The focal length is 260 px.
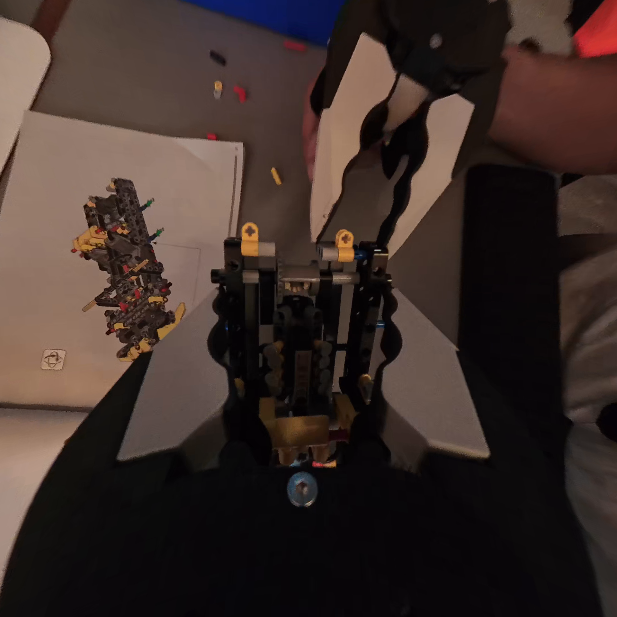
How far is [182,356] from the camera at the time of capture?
0.279 feet

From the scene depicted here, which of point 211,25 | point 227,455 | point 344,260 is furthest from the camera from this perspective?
point 211,25

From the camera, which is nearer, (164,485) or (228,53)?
(164,485)

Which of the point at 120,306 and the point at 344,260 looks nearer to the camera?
the point at 344,260

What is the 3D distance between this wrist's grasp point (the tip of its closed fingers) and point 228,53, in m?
0.299

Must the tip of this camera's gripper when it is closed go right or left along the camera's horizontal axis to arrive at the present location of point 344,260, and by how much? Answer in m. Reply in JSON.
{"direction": "right", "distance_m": 0.018}

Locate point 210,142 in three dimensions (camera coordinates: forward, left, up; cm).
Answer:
(25.2, 9.6, 16.1)

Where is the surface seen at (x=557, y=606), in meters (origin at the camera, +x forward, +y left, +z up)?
(0.039, -0.038, -0.045)

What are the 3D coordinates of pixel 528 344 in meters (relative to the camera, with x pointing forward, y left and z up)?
(0.267, -0.227, -0.037)

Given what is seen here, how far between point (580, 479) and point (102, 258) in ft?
1.578

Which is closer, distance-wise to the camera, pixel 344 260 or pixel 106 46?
pixel 344 260

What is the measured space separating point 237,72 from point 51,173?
0.206m

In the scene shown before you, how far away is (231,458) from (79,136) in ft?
1.068

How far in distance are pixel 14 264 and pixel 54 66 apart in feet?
0.636

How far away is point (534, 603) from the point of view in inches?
1.48

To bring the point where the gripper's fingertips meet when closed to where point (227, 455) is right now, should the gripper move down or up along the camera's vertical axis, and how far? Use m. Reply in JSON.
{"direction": "down", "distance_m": 0.047}

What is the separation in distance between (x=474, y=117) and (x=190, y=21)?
0.321m

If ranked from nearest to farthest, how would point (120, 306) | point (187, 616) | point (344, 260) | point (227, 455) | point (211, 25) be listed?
point (187, 616) < point (227, 455) < point (344, 260) < point (120, 306) < point (211, 25)

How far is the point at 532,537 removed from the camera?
0.154 ft

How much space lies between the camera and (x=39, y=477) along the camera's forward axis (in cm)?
18.4

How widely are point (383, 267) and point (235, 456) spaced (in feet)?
0.359

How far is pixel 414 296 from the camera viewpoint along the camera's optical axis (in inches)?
10.92

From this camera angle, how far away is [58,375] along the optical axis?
0.208m

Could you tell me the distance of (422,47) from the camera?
132 millimetres

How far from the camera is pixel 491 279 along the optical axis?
273 millimetres

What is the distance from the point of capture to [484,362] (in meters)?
0.259

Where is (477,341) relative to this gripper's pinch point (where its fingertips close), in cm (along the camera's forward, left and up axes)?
(11.1, -17.3, -4.8)
